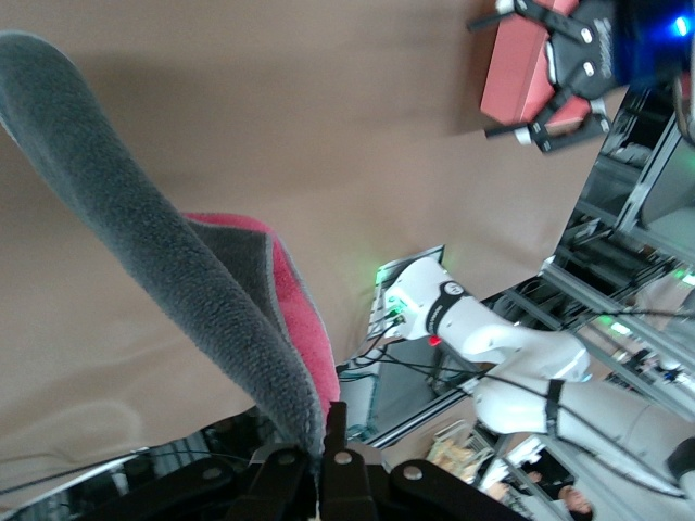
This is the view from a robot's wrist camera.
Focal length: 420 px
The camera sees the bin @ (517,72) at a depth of 29.3 inches.
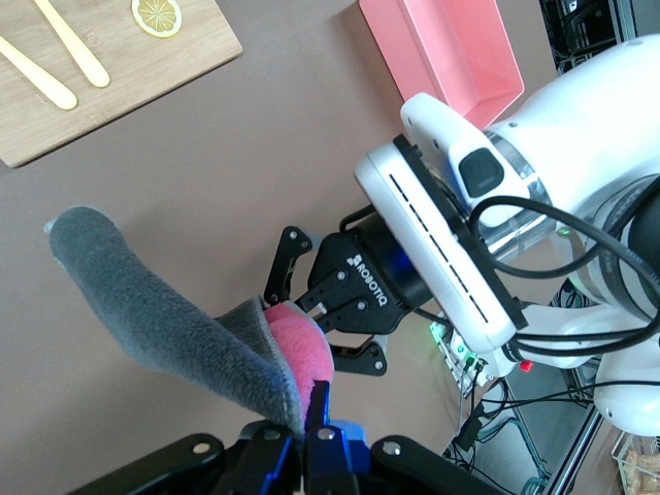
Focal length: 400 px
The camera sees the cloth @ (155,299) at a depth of 5.8 inches.
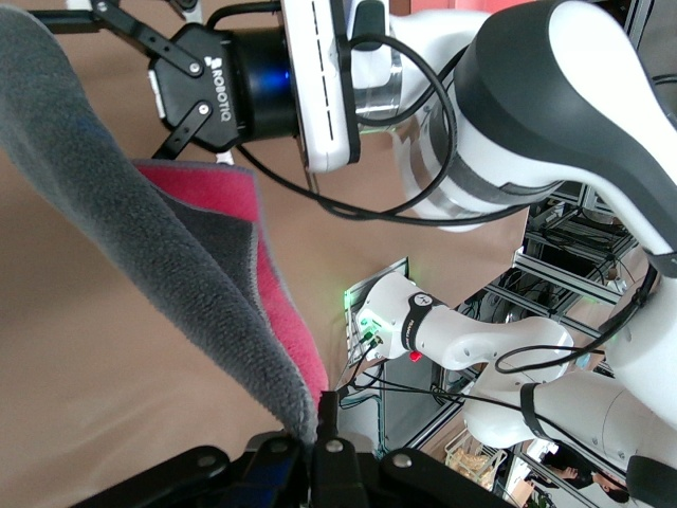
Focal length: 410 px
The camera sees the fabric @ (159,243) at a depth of 5.1 inches.
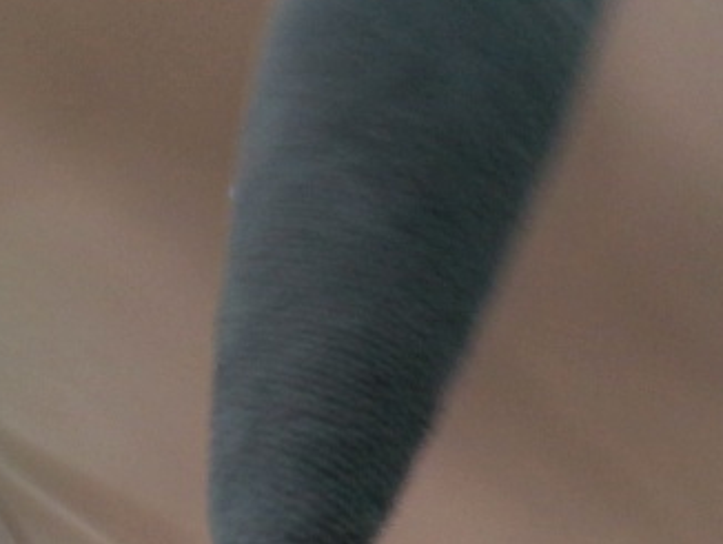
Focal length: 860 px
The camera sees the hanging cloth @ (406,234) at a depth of 6.8 inches.
